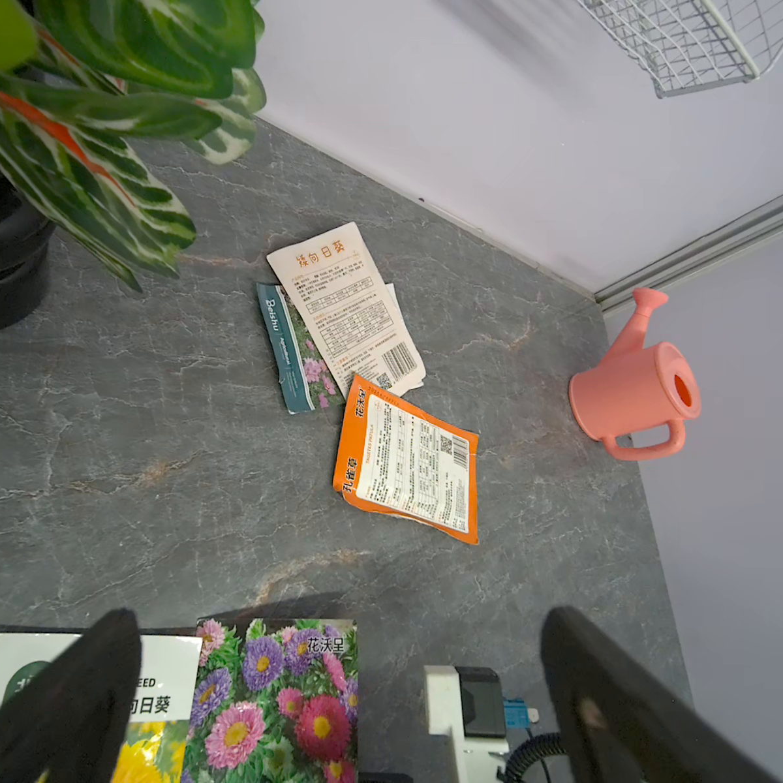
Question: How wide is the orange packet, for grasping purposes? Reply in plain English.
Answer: 106 millimetres, roughly.

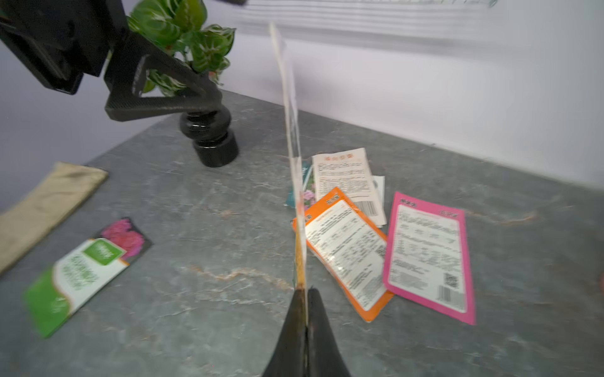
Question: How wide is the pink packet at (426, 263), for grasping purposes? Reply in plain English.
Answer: 117 millimetres, roughly.

